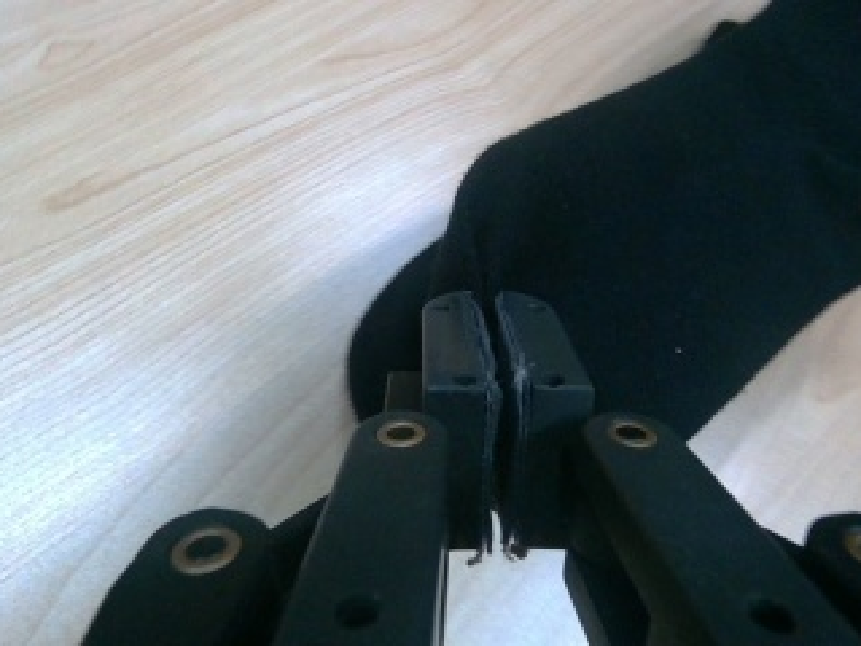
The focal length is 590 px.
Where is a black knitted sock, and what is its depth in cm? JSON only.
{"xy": [690, 208], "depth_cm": 16.5}
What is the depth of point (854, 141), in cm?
19.0
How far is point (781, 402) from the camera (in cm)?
20.8
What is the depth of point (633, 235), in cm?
15.7
